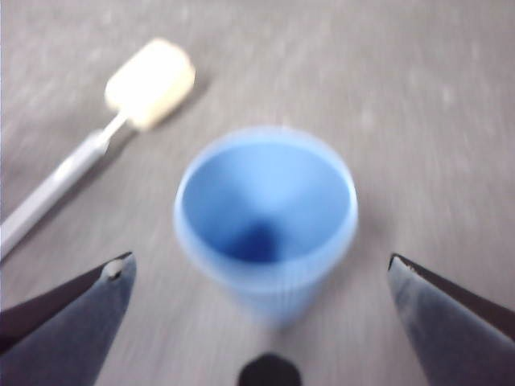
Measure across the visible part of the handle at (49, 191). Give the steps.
Physical size ≈ 1.7 cm
Edge pixels: (41, 184), (57, 199)
Size in the image = √((57 − 41)² + (199 − 184)²) = 22 px
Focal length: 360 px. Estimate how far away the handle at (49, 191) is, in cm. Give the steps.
Distance from the camera = focal length × physical size ÷ size in the image = 360 × 1.7 ÷ 22 = 27.8 cm
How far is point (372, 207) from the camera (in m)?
0.28
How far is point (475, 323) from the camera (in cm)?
8.8
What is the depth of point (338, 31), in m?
0.42
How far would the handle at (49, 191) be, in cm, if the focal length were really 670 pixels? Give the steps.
Distance from the camera = focal length × physical size ÷ size in the image = 670 × 1.7 ÷ 22 = 51.8 cm
